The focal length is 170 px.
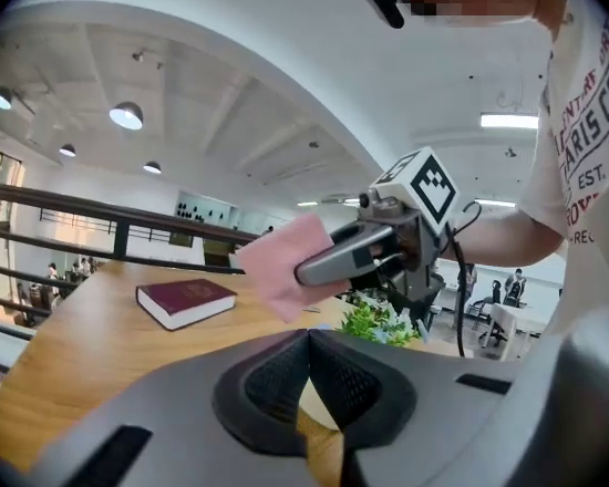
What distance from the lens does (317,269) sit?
151 millimetres

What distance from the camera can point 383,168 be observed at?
1.879 metres

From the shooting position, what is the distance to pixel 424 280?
0.167 metres

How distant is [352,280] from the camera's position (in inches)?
7.24

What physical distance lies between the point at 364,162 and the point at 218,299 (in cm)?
202.7

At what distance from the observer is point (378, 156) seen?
1772 mm

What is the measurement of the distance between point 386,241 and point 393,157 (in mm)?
2655

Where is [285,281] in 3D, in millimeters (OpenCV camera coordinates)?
(-19, 38, 161)

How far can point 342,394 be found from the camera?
6.5cm

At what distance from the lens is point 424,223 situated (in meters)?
0.132

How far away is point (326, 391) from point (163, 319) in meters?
0.345

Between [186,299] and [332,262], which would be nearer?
[332,262]

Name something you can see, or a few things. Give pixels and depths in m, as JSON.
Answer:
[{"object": "potted plant", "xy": [384, 322], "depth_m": 0.185}]

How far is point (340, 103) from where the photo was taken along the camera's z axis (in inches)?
49.35

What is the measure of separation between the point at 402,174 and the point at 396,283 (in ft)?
0.374

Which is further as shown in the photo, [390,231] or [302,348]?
[390,231]

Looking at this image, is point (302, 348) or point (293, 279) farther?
point (293, 279)

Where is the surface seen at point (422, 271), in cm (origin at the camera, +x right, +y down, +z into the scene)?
(13.4, 3.2, 16.5)
